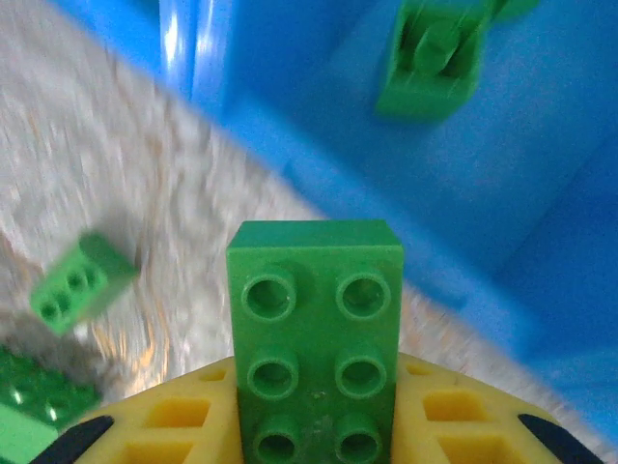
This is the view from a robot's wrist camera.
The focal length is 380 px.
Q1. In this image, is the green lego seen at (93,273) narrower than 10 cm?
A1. Yes.

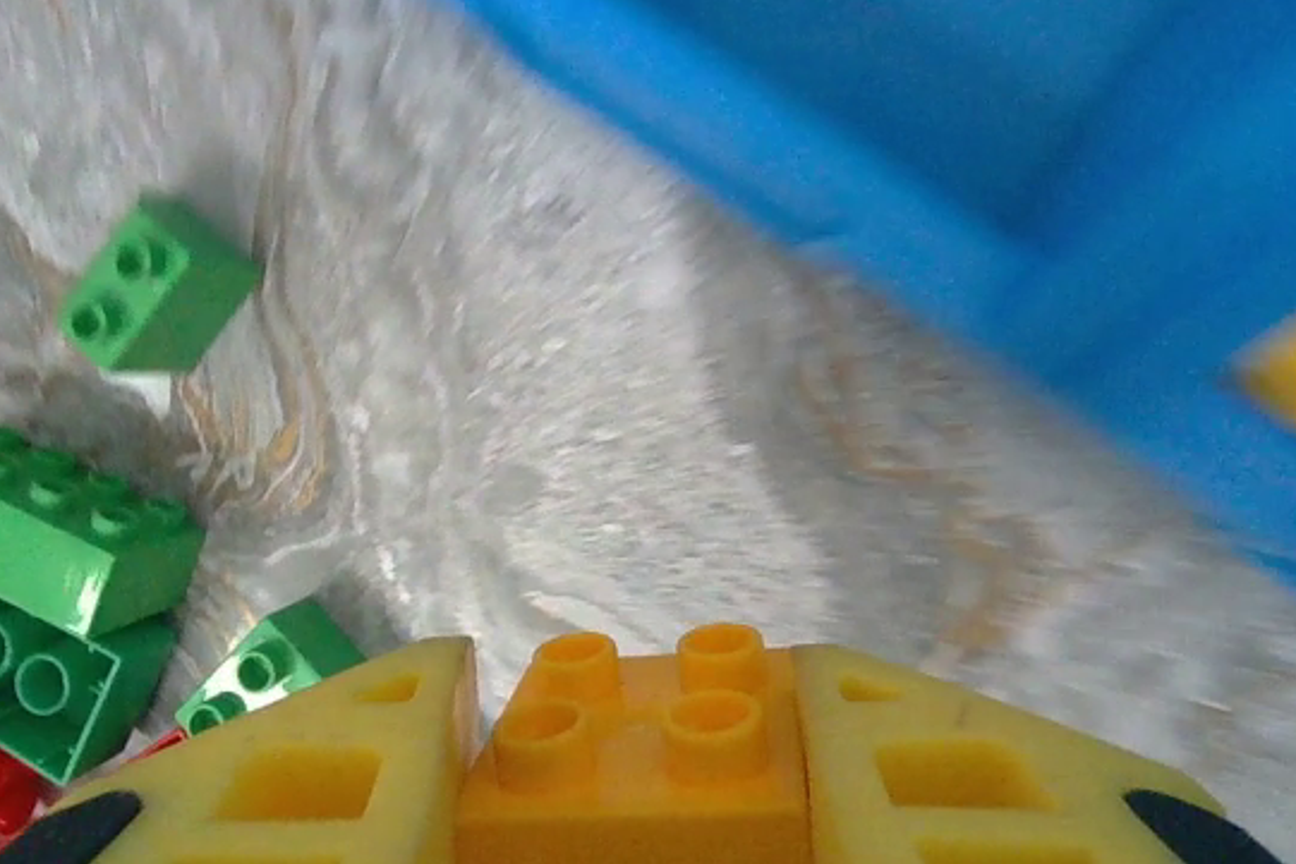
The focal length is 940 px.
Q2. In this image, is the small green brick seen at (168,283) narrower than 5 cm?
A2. Yes.

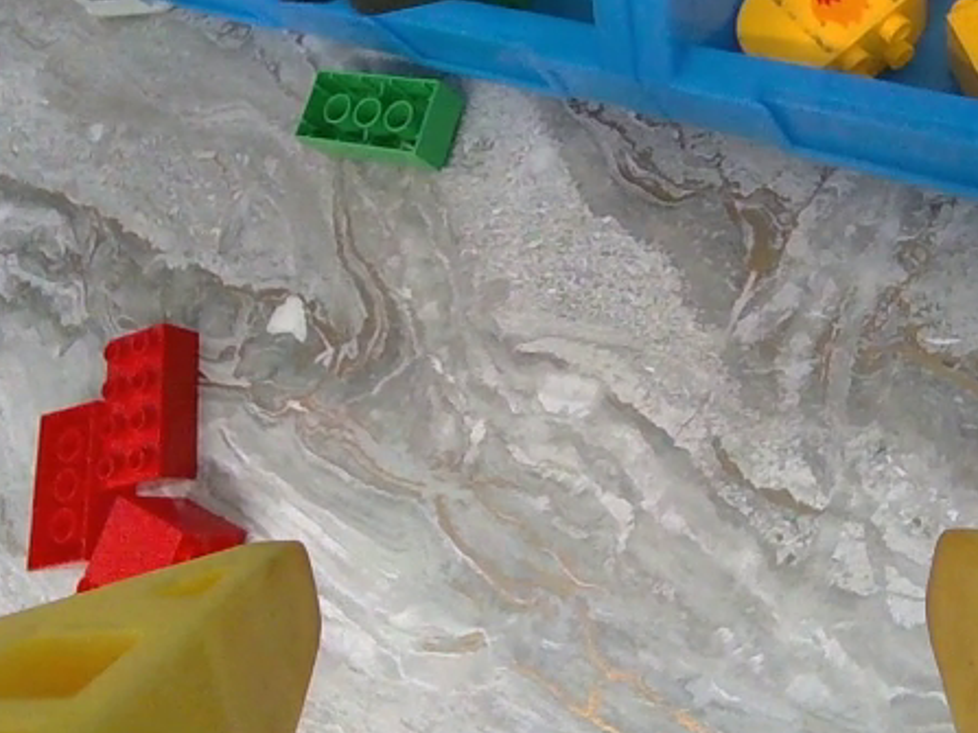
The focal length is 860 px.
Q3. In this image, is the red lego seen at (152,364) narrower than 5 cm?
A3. Yes.

